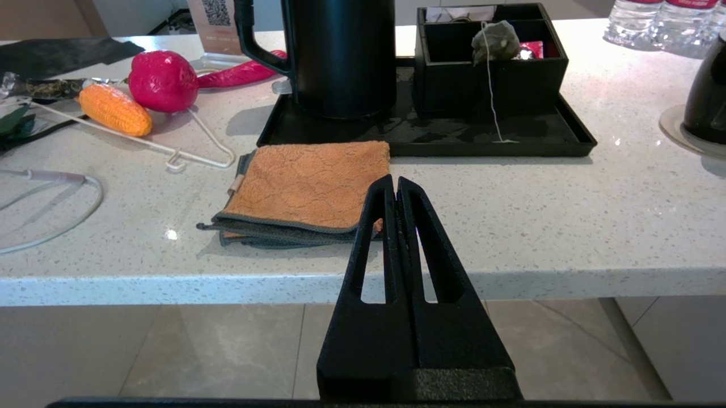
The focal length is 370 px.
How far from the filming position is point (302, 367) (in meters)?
1.051

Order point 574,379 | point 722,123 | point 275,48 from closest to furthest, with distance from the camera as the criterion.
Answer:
point 722,123, point 275,48, point 574,379

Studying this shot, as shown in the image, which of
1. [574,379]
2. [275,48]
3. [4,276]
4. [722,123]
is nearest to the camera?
[4,276]

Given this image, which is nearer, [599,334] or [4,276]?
[4,276]

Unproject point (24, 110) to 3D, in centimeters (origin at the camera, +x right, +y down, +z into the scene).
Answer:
(-43.6, -13.0, 46.7)

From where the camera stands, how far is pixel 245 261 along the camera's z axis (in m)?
0.304

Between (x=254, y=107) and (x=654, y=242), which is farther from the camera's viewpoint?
(x=254, y=107)

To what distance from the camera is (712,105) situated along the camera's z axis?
381 mm

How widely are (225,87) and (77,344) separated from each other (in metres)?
1.001

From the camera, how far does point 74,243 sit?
1.060 feet

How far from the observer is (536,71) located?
426 mm

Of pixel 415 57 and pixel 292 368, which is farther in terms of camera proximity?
pixel 292 368

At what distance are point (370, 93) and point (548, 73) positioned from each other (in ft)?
0.693

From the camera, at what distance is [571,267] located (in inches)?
11.29

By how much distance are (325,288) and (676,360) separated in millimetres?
1016

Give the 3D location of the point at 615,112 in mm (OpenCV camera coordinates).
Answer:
(316, -123, 454)

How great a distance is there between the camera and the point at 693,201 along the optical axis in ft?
1.105

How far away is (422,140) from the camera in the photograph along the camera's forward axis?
0.414m

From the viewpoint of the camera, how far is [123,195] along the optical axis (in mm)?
369

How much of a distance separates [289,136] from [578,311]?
1112 mm

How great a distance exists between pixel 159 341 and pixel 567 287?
120.7cm

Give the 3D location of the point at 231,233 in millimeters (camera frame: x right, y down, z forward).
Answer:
(-110, 19, 307)

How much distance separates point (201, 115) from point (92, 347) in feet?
3.240
